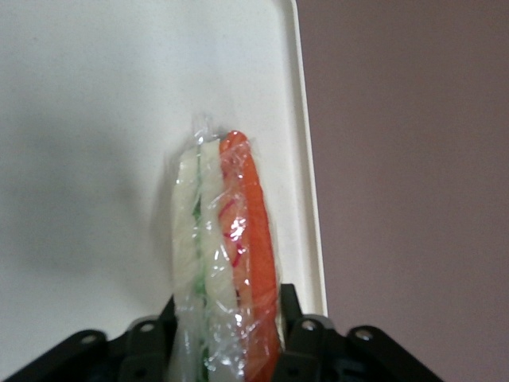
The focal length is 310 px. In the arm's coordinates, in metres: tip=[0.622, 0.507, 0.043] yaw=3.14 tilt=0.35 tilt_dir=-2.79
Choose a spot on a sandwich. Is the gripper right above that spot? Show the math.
Sandwich: pixel (227, 263)
Spot straight below the gripper: (238, 296)
Offset right in the image ~ -0.010 m
Offset up in the image ~ 0.022 m
Image right, in the arm's axes = (cos(yaw), sin(yaw)) = (cos(3.14), sin(3.14)) = (-1.000, 0.002)
Image up, in the arm's axes = (-sin(yaw), cos(yaw)) = (-0.002, -1.000)
Move = offset right * image right + offset up * image up = -0.010 * (-1.000, 0.002) + 0.022 * (-0.002, -1.000) = (0.010, -0.022) m
Goal = tip + move = (0.622, 0.507) + (0.010, -0.022) = (0.632, 0.485) m
Length of the move = sqrt(0.010**2 + (-0.022)**2) = 0.024 m
Lined up (within 0.02 m)? 0.024 >= 0.02, so no
